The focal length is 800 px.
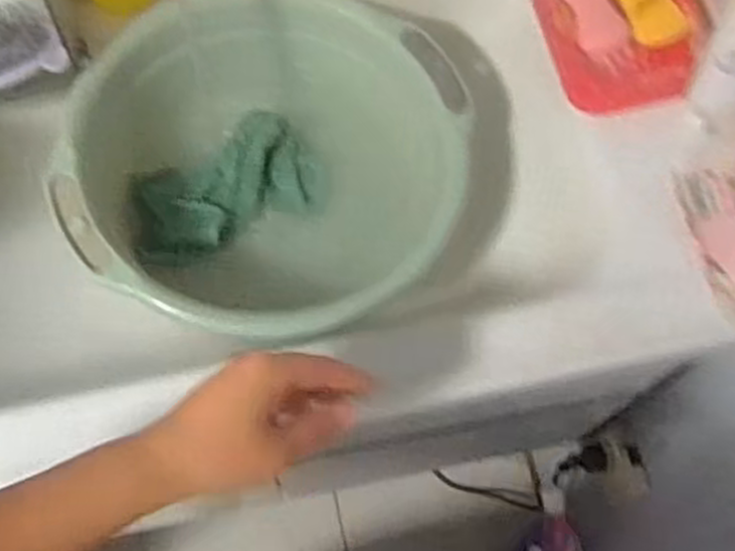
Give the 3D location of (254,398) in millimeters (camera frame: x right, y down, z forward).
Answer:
(-56, 61, 389)

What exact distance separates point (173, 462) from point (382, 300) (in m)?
0.243

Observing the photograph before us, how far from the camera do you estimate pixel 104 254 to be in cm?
56.0

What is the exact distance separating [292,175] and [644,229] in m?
0.281

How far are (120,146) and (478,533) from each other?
834mm

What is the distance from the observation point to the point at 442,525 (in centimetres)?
121.3

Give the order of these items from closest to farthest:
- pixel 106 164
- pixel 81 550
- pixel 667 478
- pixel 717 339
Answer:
1. pixel 81 550
2. pixel 717 339
3. pixel 106 164
4. pixel 667 478

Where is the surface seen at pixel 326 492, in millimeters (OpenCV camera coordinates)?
(-66, 342, 1242)

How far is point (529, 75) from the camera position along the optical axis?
2.232 ft

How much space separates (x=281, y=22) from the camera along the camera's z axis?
2.269ft

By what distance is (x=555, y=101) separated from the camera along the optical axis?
656 mm

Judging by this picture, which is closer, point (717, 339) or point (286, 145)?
point (717, 339)

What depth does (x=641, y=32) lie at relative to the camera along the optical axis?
64.4cm

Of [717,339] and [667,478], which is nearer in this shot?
[717,339]

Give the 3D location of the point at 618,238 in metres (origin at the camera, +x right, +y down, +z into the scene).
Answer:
(0.180, -0.025, 0.603)

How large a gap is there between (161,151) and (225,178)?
6.2 centimetres

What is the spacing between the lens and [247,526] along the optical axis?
4.071ft

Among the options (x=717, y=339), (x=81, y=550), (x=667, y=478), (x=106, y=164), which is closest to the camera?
(x=81, y=550)

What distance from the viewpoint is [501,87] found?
0.710 meters

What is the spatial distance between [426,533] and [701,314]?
0.761 m

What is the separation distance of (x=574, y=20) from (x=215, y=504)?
0.909 metres

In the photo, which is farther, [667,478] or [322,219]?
[667,478]

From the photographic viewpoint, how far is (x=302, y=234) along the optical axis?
0.677 meters
